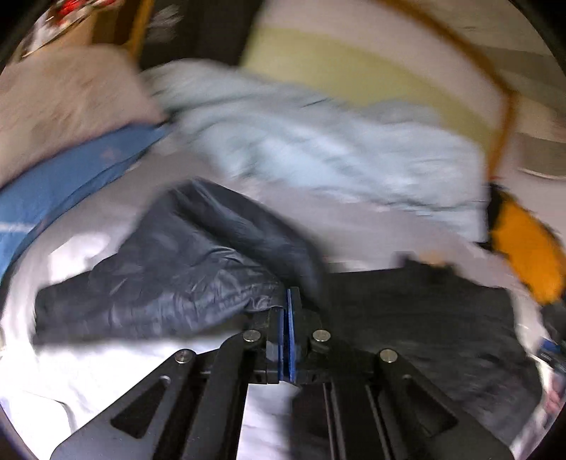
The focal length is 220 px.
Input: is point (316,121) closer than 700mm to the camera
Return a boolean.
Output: true
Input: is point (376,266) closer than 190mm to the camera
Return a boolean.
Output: false
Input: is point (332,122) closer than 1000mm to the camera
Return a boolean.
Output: true
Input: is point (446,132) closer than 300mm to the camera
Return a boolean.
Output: false
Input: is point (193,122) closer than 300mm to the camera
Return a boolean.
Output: false
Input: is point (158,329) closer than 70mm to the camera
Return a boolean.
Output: false
